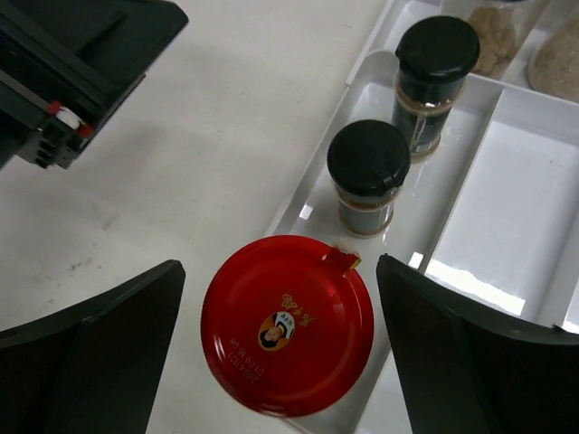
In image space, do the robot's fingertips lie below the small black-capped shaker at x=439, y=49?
Yes
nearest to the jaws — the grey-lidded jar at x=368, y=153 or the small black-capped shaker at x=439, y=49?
The grey-lidded jar
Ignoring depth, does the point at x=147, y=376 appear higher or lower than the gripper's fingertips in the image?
Lower
